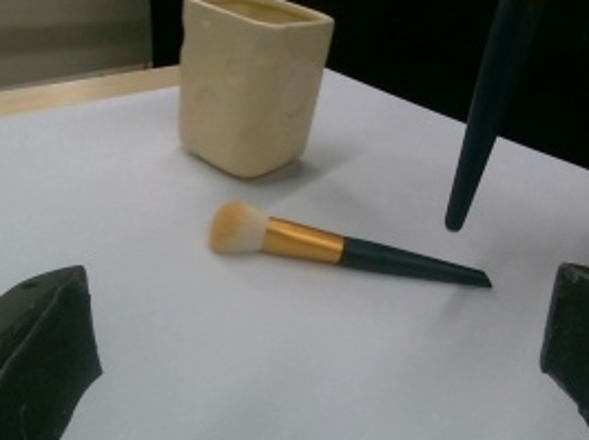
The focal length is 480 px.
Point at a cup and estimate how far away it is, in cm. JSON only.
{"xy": [255, 38], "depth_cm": 28.7}
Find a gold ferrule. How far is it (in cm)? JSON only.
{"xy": [295, 239], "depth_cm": 27.8}
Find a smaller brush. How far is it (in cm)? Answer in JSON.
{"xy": [246, 231], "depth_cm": 27.2}
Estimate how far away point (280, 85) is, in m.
0.309
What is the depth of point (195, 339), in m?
0.225
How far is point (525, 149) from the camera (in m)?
0.494
